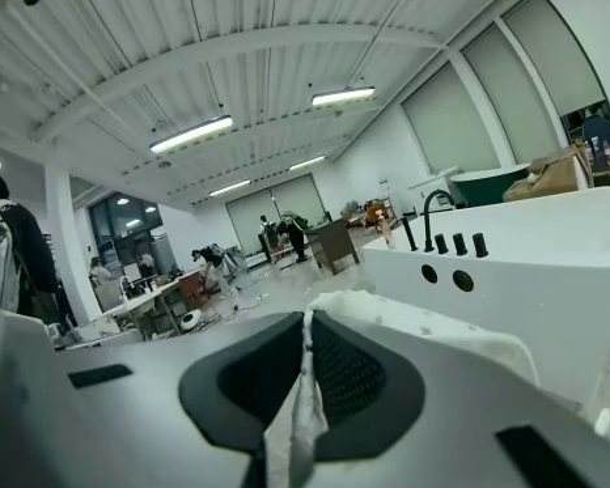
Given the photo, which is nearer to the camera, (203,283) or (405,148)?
(405,148)

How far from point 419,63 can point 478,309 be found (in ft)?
13.09

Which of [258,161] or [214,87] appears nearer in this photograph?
[214,87]

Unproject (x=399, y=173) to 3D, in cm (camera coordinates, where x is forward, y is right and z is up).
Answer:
(444.8, 239.1, 173.4)

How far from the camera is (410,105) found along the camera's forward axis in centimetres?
329.6

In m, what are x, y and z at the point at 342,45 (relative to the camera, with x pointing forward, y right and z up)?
(1.808, 0.480, 2.586)

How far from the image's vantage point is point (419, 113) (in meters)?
3.20

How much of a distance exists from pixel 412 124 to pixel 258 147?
11.658 ft

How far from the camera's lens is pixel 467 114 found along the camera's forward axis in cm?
232.8

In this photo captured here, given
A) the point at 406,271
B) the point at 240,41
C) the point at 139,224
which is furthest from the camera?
the point at 139,224

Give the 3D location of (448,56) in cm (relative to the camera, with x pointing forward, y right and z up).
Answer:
(193.6, 238.7, 301.2)

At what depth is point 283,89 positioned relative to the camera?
2.47 metres

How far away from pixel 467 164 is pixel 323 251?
3.13 metres

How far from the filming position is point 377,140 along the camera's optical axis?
15.155ft

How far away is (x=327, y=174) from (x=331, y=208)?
109.4 cm

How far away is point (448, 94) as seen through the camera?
2438mm

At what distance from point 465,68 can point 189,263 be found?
804.9 centimetres

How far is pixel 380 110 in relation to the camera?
3886 mm

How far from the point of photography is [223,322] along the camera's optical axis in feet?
9.13

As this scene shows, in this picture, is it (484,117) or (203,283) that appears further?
(203,283)

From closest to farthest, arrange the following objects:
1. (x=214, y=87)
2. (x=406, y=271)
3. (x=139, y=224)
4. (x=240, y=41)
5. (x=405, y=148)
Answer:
(x=406, y=271), (x=240, y=41), (x=214, y=87), (x=405, y=148), (x=139, y=224)

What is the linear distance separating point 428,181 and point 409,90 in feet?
6.51

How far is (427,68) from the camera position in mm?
2411
